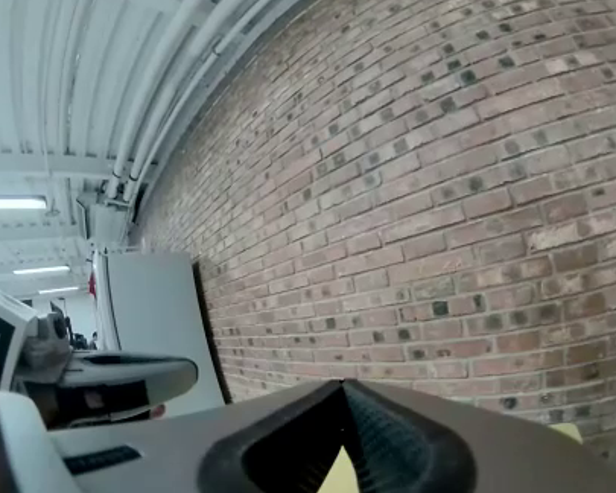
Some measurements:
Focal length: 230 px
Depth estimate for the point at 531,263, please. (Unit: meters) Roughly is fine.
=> 0.38 m.
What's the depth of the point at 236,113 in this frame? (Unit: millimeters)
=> 1191 mm.
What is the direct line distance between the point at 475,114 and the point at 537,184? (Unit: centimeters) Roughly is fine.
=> 24 cm.
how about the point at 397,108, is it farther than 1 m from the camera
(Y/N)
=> N.
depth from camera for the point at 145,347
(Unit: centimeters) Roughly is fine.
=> 106 cm.
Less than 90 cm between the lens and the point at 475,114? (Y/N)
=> Y.
